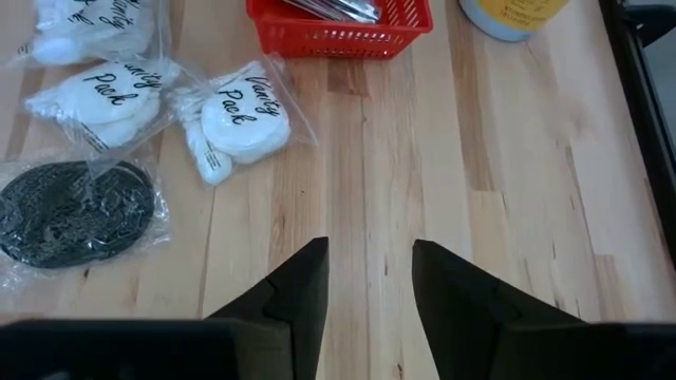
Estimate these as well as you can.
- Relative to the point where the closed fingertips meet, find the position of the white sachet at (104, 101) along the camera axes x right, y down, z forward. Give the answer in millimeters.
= [-172, -81, 125]
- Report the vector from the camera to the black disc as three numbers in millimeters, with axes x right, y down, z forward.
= [-176, 17, 229]
